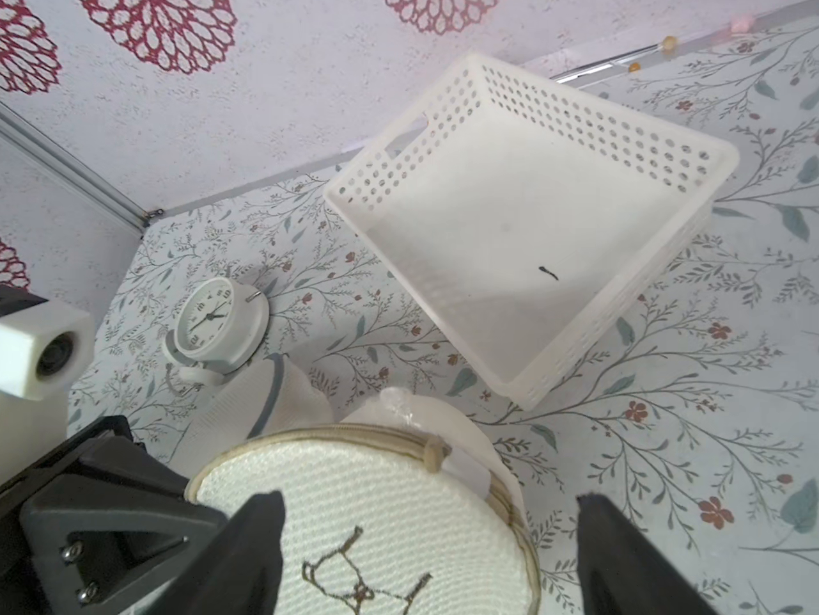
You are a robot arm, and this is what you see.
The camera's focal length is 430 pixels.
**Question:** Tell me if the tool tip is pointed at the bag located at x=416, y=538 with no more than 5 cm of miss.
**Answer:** nope

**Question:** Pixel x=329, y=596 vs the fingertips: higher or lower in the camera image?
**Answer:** In the camera image, pixel x=329, y=596 appears lower than the fingertips.

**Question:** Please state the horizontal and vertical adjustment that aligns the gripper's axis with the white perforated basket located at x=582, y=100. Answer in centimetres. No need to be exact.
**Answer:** It's 15 cm right and 4 cm up in the gripper's frame.

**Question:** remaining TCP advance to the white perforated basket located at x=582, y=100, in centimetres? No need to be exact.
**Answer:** Roughly 39 cm.

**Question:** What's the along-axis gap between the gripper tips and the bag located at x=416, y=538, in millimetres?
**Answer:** Looks like 48 mm.

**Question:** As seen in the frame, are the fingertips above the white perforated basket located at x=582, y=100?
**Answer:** Nope.

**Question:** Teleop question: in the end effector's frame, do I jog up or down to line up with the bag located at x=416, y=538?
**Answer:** In the gripper frame, pointing straight at the bag located at x=416, y=538 requires the gripper to move down.

